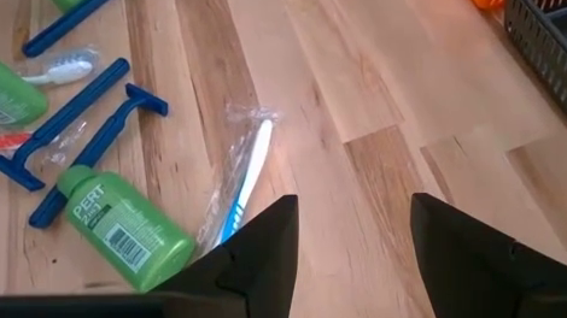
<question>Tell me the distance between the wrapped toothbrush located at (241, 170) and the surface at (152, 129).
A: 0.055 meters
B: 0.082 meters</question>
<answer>B</answer>
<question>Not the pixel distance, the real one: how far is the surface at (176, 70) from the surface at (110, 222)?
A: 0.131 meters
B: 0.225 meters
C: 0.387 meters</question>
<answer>A</answer>
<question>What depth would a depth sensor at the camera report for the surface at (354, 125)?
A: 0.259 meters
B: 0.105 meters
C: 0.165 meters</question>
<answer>A</answer>
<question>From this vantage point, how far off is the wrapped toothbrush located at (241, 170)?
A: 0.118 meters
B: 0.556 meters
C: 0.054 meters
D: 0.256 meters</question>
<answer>D</answer>
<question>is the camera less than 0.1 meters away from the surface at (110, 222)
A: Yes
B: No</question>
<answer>B</answer>
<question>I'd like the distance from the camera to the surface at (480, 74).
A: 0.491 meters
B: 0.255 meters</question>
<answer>B</answer>
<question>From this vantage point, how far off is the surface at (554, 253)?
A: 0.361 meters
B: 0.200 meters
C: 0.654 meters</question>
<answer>B</answer>
